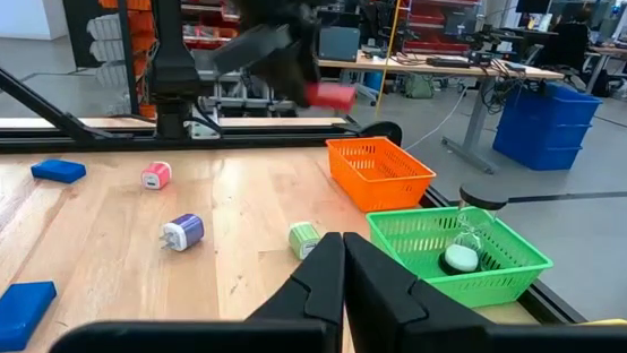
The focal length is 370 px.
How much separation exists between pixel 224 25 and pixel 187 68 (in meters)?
1.776

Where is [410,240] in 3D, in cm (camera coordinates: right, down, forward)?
(10.9, 7.3, 42.0)

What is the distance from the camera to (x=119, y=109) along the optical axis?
2729 millimetres

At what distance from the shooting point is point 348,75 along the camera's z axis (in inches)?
99.51

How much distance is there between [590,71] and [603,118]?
93.4cm

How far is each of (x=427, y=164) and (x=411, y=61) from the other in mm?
741

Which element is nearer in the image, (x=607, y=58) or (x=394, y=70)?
(x=394, y=70)

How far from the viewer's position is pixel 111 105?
112.98 inches

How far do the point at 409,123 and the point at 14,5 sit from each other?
174.23 inches

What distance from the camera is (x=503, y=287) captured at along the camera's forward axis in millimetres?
345

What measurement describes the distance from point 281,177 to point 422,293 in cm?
52.3

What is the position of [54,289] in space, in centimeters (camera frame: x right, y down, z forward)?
(-23.8, 10.4, 33.0)

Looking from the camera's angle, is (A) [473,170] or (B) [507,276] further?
(A) [473,170]

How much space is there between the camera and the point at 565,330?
0.117 ft

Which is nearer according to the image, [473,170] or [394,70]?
[394,70]

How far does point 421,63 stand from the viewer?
94.13 inches

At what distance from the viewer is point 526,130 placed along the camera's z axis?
2782mm

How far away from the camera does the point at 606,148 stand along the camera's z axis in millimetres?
3260

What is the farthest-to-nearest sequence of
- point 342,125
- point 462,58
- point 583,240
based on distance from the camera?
point 462,58, point 583,240, point 342,125

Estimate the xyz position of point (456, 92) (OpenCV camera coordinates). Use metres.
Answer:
(1.810, -1.065, 4.740)

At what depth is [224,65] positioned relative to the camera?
1.064 feet

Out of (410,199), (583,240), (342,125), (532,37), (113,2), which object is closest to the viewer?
(410,199)

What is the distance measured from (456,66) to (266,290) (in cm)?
245.9
